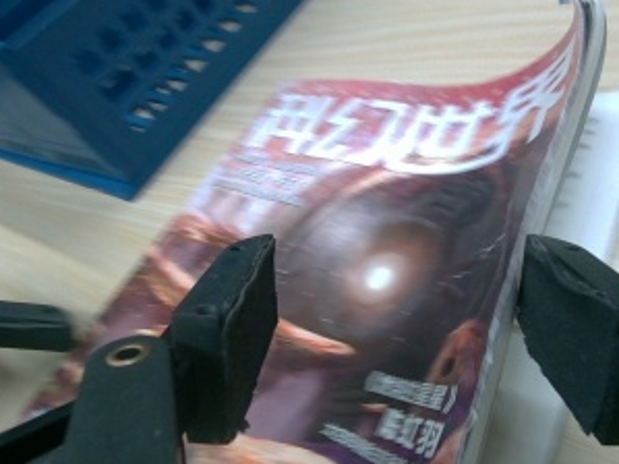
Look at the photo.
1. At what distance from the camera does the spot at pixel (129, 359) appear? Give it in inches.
Around 2.8 inches
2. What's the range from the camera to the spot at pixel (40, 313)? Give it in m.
Around 0.202 meters
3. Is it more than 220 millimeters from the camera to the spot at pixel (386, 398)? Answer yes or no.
No
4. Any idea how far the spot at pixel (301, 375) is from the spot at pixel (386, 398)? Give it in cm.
Around 3.1 centimeters
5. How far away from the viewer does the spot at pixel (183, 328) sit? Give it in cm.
Around 7.1 centimeters
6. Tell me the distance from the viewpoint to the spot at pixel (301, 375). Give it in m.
Around 0.152 meters
